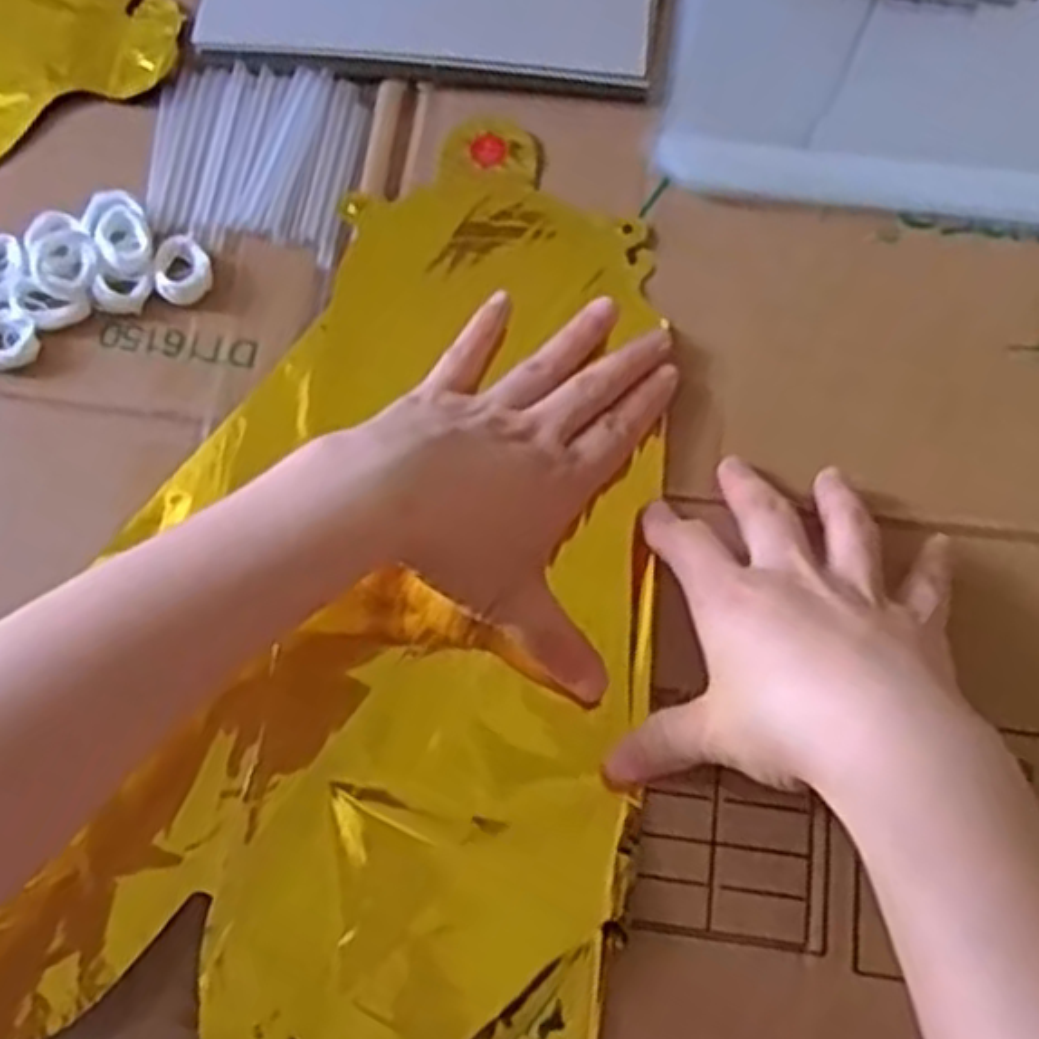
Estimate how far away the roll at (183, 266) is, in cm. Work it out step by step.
Edge pixels: (183, 233), (183, 307)
Physical span ≈ 2.9 cm
Apparent span = 307 − 233 = 74 px
Focal length ≈ 1150 px
Depth = focal length × physical span ÷ apparent span = 1150 × 2.9 ÷ 74 = 45.1 cm
